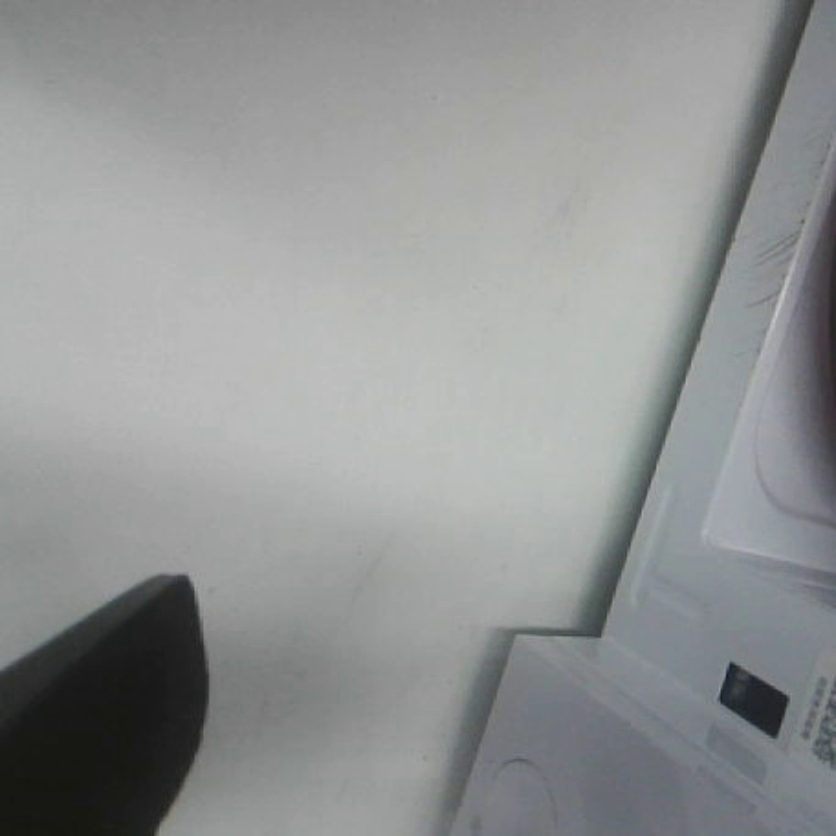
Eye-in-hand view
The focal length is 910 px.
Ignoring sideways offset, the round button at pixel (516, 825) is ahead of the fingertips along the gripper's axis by 4.2 inches.
